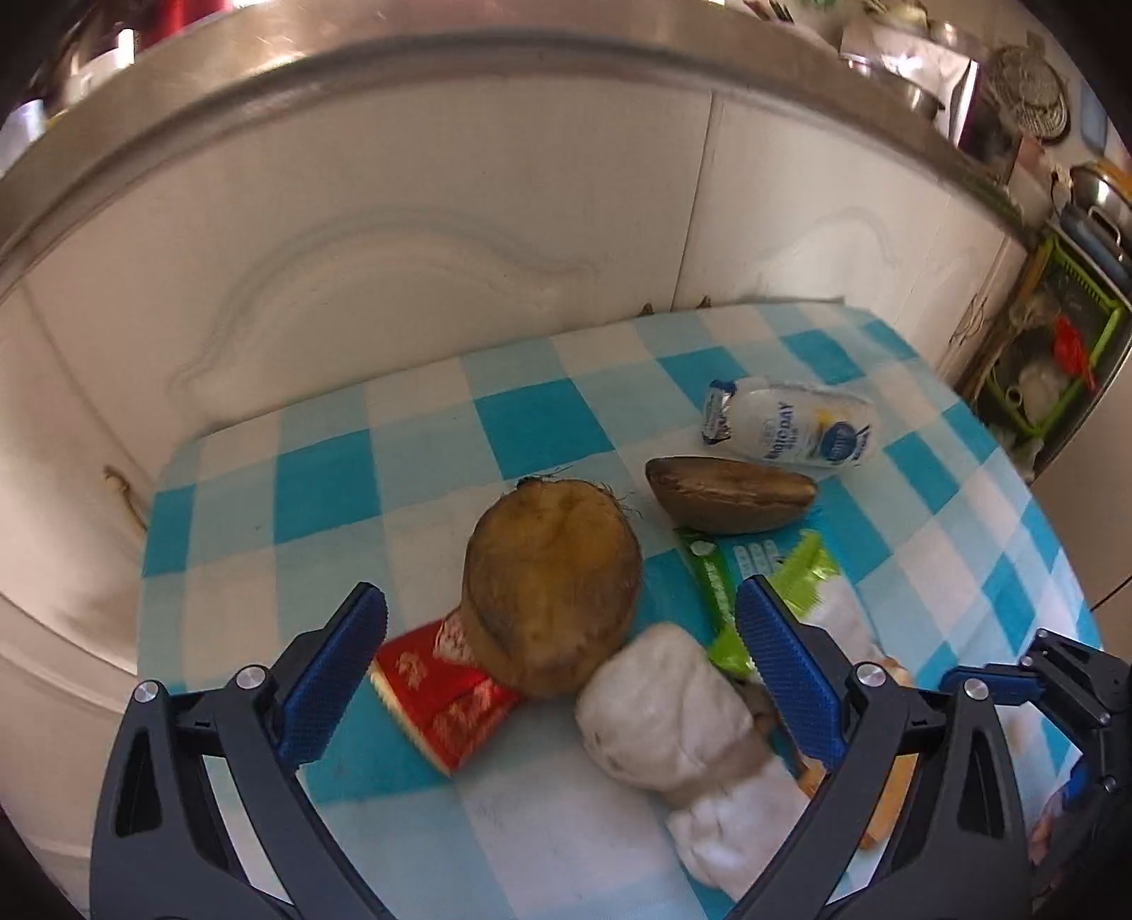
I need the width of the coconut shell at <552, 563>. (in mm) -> About 54 mm.
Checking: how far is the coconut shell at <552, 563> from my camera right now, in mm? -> About 138 mm.
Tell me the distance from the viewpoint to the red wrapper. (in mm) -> About 117 mm.
